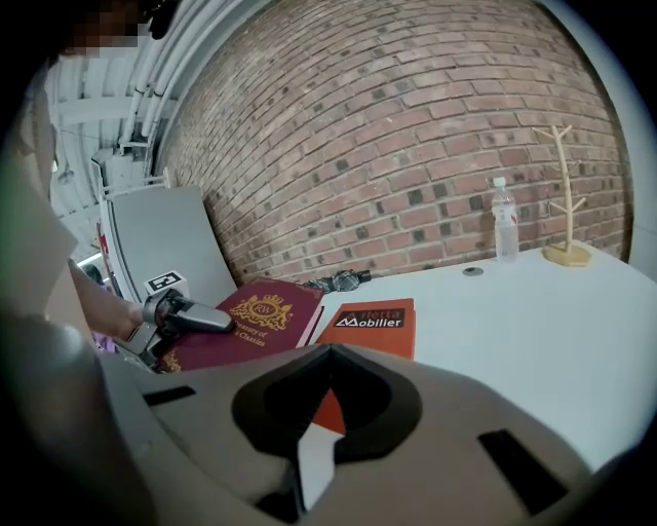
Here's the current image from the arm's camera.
From the surface at (254, 154), how far is the surface at (349, 304), in inches?

28.9in

From the orange book @ (372, 322), how far is the maroon book @ (258, 320), in inches?

7.7in

From the surface at (228, 189), how far is the surface at (359, 274), in inches?

31.7in

From the surface at (348, 224), how far is the surface at (404, 195), in inches?

8.1in

Looking at this photo, would you say the orange book @ (372, 322) is nearer to the camera than the maroon book @ (258, 320)? Yes or no?

no

closer one? the surface at (254, 154) / the surface at (349, 304)

the surface at (349, 304)

What's the depth to the surface at (404, 195), in inches?

16.5in

